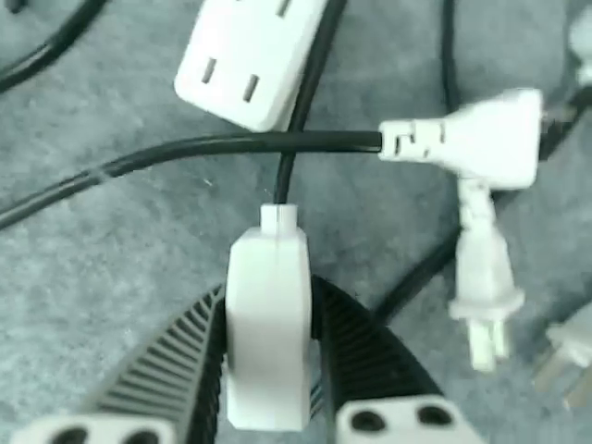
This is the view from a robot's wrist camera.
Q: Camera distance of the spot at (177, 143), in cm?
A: The spot at (177, 143) has a depth from the camera of 11.5 cm.
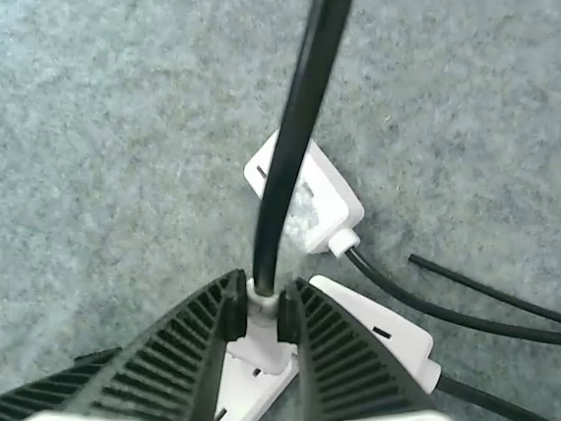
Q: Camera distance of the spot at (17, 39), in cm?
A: The spot at (17, 39) has a depth from the camera of 26.9 cm.
